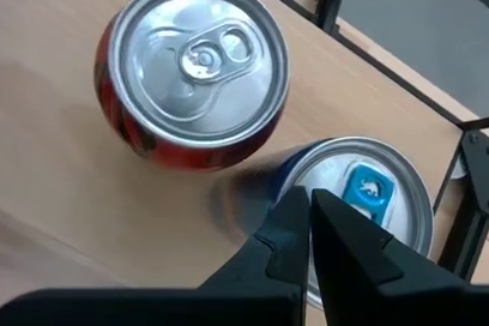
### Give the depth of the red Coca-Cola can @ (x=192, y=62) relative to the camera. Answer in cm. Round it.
12 centimeters

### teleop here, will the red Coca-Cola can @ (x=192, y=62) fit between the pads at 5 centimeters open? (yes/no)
No

